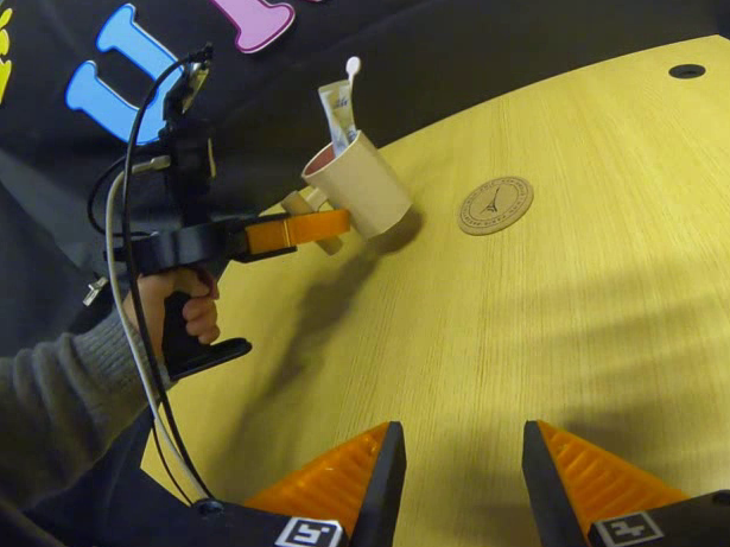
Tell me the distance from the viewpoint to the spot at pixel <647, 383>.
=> 17.3 centimeters
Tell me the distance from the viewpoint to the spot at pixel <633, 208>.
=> 25.8 centimeters
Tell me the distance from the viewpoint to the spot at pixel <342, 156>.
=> 33.3 centimeters
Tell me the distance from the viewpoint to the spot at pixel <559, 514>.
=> 7.7 centimeters
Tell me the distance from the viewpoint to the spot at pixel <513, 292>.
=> 29.4 centimeters
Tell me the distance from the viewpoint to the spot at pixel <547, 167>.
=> 36.6 centimeters
